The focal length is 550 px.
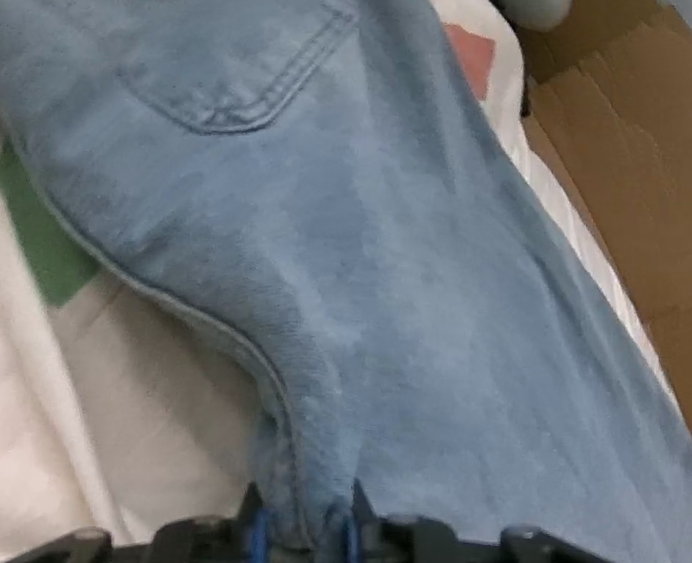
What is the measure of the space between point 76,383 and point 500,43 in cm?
41.3

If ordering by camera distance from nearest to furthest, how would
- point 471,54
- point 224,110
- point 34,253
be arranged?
point 34,253
point 224,110
point 471,54

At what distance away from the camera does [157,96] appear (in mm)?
184

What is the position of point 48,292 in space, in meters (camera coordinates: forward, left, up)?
(0.159, 0.096, -0.001)

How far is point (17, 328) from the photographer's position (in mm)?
149

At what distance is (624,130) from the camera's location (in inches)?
23.07

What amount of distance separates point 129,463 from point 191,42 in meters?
0.165

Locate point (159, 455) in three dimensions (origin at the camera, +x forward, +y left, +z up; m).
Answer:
(0.162, 0.059, -0.054)

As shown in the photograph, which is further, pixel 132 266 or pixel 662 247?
pixel 662 247

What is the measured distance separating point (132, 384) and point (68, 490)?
41 millimetres

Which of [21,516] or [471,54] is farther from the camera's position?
[471,54]

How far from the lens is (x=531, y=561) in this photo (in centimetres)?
7.9

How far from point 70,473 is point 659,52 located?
0.679 meters

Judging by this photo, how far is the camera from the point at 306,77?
0.755 feet

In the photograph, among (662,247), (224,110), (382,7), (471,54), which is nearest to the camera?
(224,110)

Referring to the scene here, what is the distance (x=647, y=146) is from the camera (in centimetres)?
57.2

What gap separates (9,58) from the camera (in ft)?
0.489

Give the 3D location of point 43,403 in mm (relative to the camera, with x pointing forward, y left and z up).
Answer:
(147, 92, -35)

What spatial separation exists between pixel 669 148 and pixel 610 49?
135 millimetres

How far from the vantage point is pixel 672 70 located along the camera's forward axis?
1.717 feet

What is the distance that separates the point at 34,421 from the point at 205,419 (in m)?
0.057

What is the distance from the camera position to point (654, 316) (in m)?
0.606
